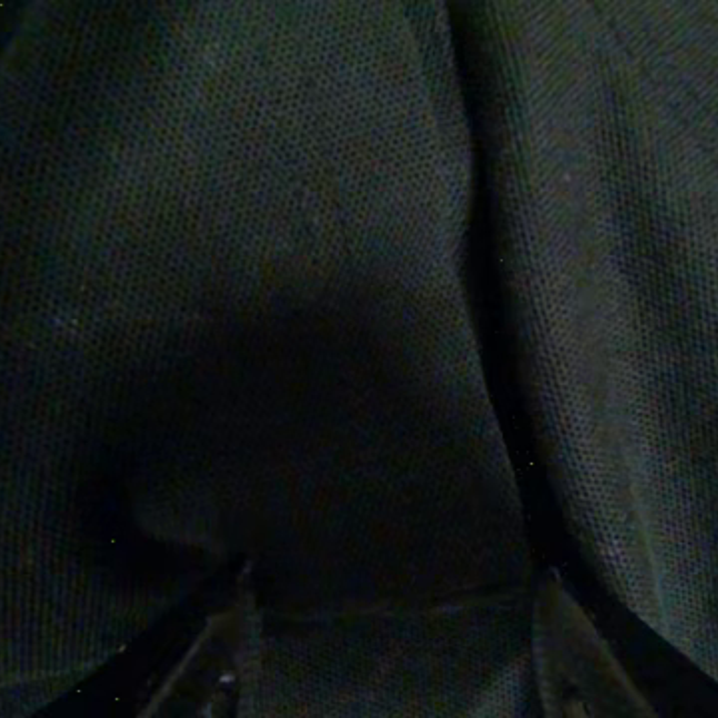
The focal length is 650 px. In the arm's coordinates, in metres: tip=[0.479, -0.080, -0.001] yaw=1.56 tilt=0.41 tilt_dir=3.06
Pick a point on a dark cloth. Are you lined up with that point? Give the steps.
Dark cloth: pixel (258, 276)
Spot straight below the gripper: (394, 579)
Error right in the picture: about -0.019 m
Error up in the picture: about 0.046 m
Picture right, in the arm's axes = (cos(yaw), sin(yaw)) = (cos(1.56), sin(1.56)) = (0.011, 1.000)
Picture up, in the arm's axes = (-sin(yaw), cos(yaw)) = (-1.000, 0.011)
Move = error right * picture right + error up * picture up = -0.019 * (0.011, 1.000) + 0.046 * (-1.000, 0.011) = (-0.046, -0.018) m
New position = tip + move = (0.479, -0.080) + (-0.046, -0.018) = (0.433, -0.098) m
Length of the move = sqrt((-0.046)^2 + (-0.018)^2) = 0.049 m
Lined up (within 0.02 m)? 0.049 >= 0.02, so no
